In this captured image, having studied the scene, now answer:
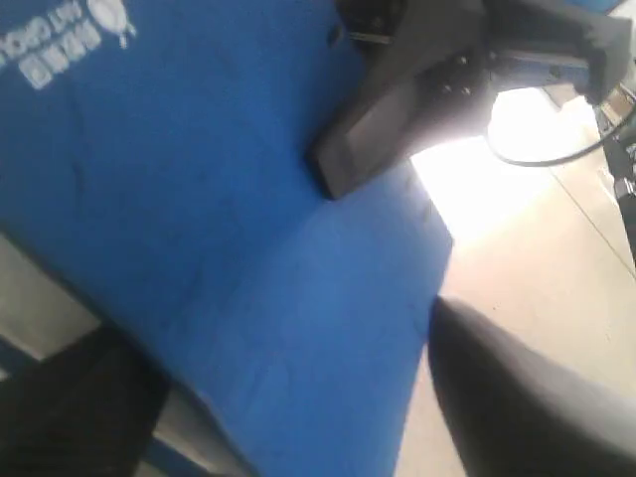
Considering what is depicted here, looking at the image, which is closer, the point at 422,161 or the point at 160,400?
the point at 160,400

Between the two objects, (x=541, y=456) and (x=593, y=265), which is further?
(x=593, y=265)

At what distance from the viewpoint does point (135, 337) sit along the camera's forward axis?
8.5 cm

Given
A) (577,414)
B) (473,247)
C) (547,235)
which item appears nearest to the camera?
(577,414)

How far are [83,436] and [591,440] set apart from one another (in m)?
0.07

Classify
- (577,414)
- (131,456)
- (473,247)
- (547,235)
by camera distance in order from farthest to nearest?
(547,235) > (473,247) > (131,456) > (577,414)

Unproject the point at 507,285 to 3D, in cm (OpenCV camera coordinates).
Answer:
(15.0, 5.4, 38.5)

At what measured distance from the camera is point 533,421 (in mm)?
75

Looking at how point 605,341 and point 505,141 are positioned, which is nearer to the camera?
point 605,341

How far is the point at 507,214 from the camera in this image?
0.47 m

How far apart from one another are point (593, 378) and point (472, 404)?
1.194 feet

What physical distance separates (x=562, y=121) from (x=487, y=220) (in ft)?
2.15

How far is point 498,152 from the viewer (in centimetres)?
56.8

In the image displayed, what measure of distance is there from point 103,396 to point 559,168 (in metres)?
0.77

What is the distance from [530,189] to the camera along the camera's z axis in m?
0.57

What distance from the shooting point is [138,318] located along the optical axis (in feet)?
0.28

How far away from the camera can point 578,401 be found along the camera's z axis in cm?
7.3

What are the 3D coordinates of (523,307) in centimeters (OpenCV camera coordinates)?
(16.1, 7.1, 38.2)

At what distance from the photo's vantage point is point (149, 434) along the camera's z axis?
0.10 metres

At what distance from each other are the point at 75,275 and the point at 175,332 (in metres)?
0.02

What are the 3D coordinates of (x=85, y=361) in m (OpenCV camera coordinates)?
(-0.037, 0.023, 0.080)

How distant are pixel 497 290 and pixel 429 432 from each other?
0.16 metres

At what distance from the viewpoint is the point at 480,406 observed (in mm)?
95
